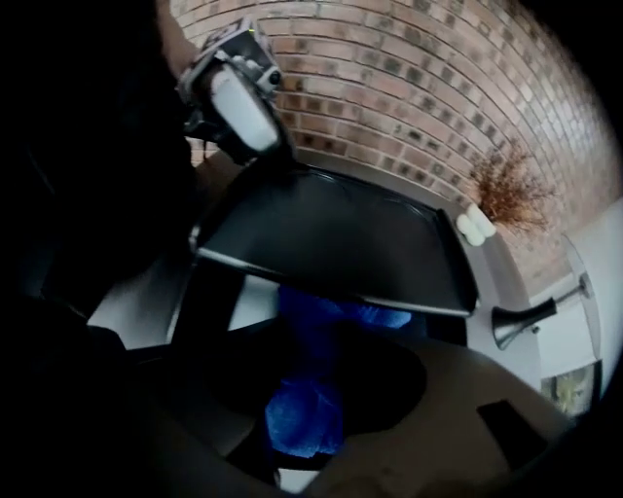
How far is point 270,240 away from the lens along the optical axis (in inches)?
4.07

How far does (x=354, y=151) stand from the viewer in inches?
18.05

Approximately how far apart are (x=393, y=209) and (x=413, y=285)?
0.088 m

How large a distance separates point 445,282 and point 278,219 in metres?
0.159

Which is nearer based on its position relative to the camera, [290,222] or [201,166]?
[290,222]

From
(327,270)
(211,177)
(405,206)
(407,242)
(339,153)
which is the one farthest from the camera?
(339,153)

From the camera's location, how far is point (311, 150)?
0.486 m

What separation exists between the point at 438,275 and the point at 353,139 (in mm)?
507

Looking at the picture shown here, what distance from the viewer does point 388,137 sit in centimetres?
39.1

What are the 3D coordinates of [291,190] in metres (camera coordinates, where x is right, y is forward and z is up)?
(-0.021, 0.140, 0.057)

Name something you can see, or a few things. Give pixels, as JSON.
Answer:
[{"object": "bunched blue cloth", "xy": [303, 419]}]

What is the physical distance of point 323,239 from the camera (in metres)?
0.112

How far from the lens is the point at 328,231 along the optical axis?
11.7cm

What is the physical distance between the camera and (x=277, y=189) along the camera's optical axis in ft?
0.453

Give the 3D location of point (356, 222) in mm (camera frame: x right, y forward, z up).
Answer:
(40, 128, 22)

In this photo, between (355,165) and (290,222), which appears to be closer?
(290,222)

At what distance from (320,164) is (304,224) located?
29.2cm

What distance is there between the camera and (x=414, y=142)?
376mm
